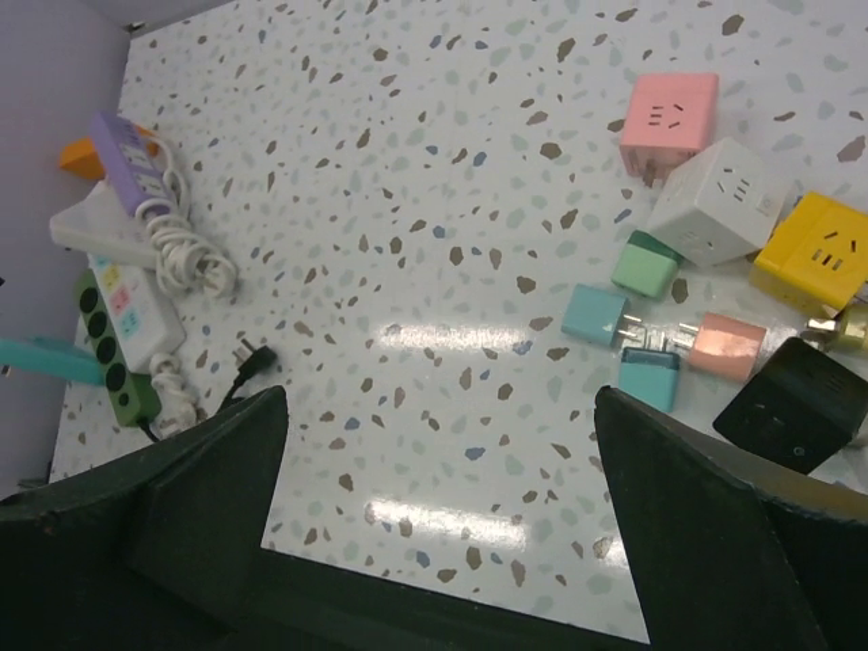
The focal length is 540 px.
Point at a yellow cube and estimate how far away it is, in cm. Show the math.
Position in the image: (821, 250)
Opposite edges: (791, 306), (846, 206)
Span in the image = √((846 − 791)² + (306 − 206)²) = 114 px
True span ≈ 7.1 cm
Depth = focal length × true span / span in the image = 540 × 7.1 / 114 = 33.6 cm
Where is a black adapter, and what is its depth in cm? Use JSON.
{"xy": [794, 399], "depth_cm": 31.2}
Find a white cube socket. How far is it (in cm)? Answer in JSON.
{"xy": [719, 202], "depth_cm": 34.6}
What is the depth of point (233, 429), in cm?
11.1
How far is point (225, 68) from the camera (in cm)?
72.1
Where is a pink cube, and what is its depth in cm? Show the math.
Position in the image: (667, 114)
Opposite edges: (662, 181), (673, 74)
Span in the image = √((673 − 662)² + (181 − 74)²) = 108 px
True span ≈ 7.8 cm
Depth = focal length × true span / span in the image = 540 × 7.8 / 108 = 39.0 cm
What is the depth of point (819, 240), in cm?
33.5
